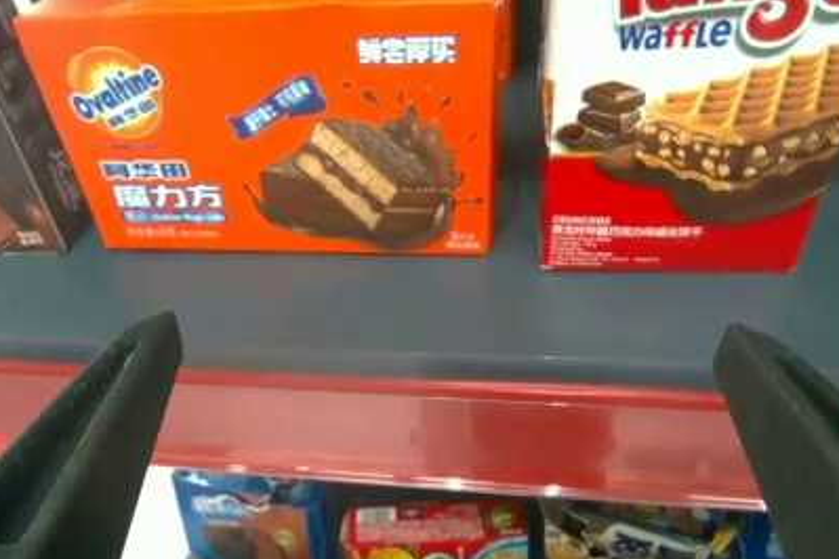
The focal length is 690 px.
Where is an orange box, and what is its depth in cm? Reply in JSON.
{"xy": [274, 120], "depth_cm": 25.6}
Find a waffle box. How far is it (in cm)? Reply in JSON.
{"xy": [703, 87], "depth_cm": 22.0}
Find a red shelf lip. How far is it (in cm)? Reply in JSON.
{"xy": [522, 438], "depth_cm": 24.2}
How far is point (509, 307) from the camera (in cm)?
26.1
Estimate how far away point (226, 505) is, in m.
0.60
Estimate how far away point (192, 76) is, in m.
0.25
